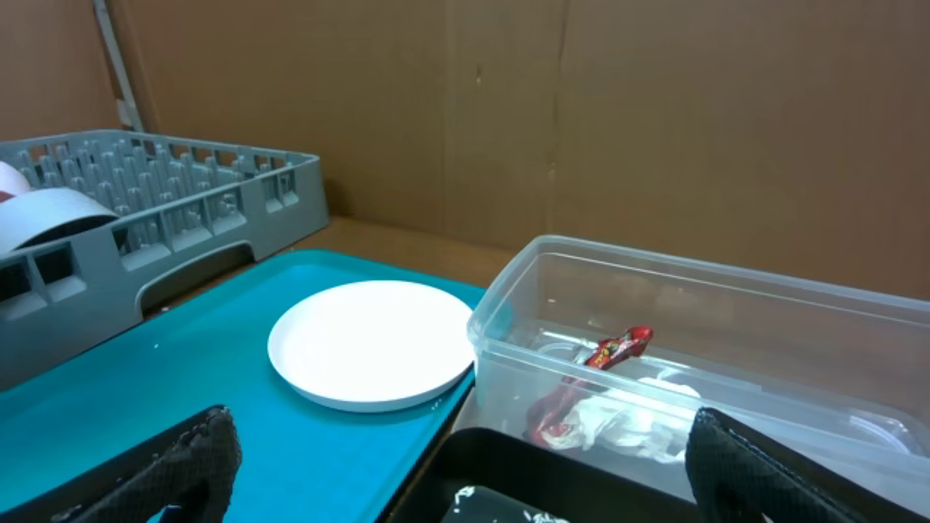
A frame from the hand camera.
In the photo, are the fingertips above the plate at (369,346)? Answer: no
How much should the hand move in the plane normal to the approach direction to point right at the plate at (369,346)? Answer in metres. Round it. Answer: left 0.08, down 0.18
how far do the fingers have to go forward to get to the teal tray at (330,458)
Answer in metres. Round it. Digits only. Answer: 0.16
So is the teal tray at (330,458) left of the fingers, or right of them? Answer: left
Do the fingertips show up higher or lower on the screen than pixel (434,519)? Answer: higher
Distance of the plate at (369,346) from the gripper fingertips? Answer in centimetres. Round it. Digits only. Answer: 34
